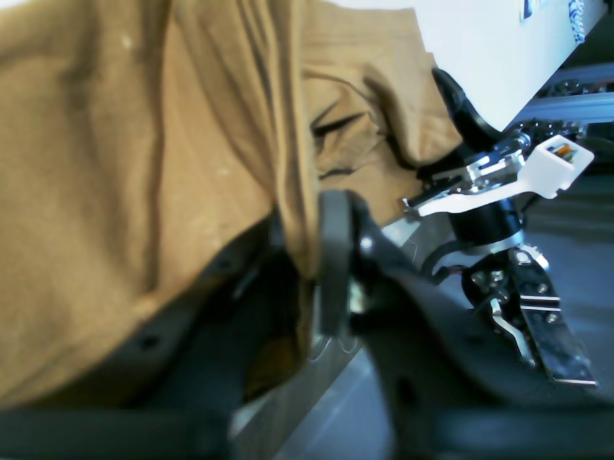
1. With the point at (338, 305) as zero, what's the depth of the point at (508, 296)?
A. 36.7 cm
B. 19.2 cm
B.
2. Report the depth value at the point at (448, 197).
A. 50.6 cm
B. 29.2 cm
B.
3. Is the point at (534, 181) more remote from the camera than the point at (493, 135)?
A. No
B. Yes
A.
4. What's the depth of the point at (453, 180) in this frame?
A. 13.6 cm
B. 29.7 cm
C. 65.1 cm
B.
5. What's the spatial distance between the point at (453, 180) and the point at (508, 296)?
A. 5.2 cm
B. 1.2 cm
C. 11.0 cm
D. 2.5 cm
C.
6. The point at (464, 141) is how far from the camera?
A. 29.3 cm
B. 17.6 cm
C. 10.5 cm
A.
